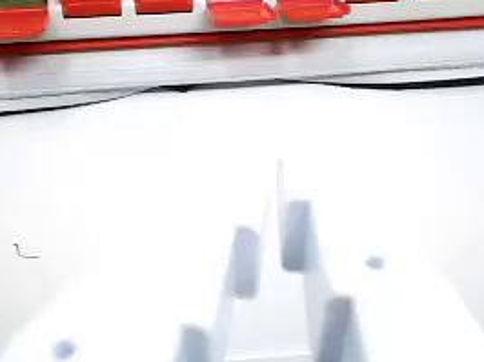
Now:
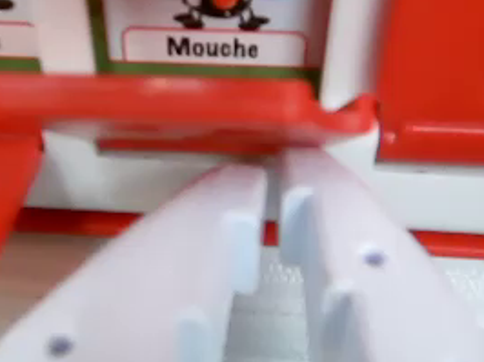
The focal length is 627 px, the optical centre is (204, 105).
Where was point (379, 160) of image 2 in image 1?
[66, 18]
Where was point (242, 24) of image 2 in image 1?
out of view
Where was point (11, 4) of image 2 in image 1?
out of view
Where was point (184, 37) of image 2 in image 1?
out of view
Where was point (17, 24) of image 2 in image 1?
out of view
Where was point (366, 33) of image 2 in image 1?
out of view
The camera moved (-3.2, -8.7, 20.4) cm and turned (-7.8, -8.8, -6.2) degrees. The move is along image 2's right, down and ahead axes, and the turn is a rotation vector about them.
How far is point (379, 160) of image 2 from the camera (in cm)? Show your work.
Same point in image 1: (66, 18)
Lens distortion: small
Corrected for the turn = (66, 18) rotated by (7.8, 8.8, 6.2) degrees = (177, -78)
Parallax in y = -78 − 160 = -238 px
Pixels from centre = -78 − 105 = -183 px
Depth = (focal length × move down − pixels from centre × move ahead) ÷ parallax = (627 × (-8.7) − (-183) × 20.4) ÷ (-238) = (-5454.9 − (-3733.2)) ÷ (-238) = -1721.7 ÷ (-238) = 7.2 cm
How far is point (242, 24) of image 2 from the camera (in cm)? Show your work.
Same point in image 1: out of view, so can't triangulate
Estimated depth ≈ 7.1 cm
